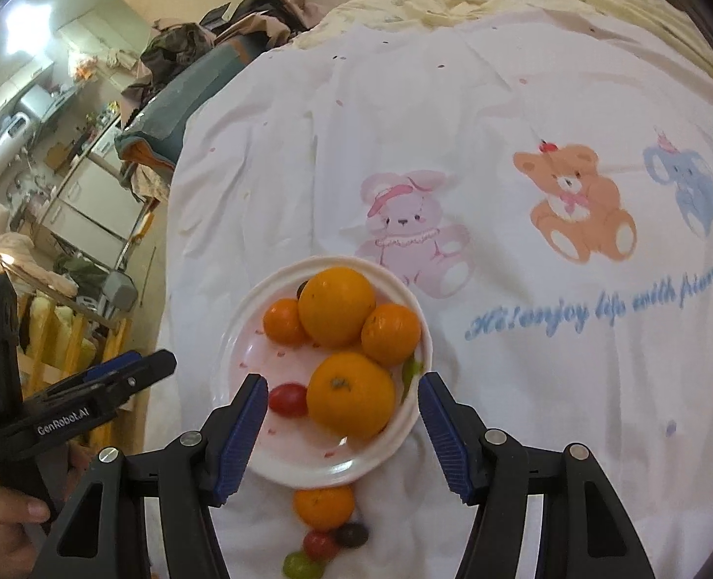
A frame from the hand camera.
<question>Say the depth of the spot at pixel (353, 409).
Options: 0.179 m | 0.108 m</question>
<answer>0.179 m</answer>
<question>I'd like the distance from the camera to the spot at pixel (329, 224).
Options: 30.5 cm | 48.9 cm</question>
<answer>30.5 cm</answer>
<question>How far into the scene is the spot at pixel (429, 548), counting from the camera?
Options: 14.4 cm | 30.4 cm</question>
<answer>14.4 cm</answer>
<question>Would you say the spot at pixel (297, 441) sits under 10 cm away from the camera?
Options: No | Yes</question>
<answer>No</answer>
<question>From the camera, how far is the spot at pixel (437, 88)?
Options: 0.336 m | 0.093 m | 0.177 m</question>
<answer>0.336 m</answer>
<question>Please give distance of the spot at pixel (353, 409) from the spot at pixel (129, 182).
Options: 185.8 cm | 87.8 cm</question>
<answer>87.8 cm</answer>
